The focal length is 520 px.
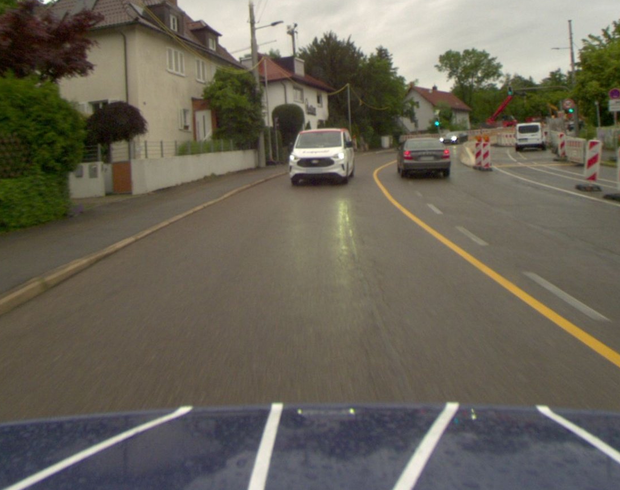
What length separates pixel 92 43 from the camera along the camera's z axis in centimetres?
1840

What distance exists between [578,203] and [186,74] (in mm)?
19780

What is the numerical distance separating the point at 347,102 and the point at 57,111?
41419mm

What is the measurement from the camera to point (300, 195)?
15.1 m

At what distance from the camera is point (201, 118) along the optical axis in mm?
26352

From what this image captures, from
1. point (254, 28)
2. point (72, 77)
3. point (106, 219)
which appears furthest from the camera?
point (254, 28)

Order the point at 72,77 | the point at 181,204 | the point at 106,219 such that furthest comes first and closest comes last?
the point at 72,77
the point at 181,204
the point at 106,219

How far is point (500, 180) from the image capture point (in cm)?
1746

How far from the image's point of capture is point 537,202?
12334mm

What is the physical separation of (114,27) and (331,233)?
17.3 metres

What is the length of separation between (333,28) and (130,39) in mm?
35030

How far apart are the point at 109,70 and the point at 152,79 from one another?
189 centimetres

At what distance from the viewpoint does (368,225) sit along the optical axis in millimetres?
9856

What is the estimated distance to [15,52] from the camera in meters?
15.5

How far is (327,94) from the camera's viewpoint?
158 feet

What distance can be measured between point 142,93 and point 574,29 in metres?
43.1

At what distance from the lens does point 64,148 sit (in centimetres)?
1067

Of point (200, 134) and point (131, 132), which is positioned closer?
point (131, 132)

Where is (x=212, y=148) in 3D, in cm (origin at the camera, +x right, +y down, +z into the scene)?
(-436, -414, 2198)

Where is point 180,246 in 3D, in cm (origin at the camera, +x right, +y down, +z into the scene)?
(-219, 1, 861)

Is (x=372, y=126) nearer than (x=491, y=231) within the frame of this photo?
No

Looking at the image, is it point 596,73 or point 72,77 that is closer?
point 72,77

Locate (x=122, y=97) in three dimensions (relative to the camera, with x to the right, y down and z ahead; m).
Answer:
(-8.44, -6.48, 21.76)
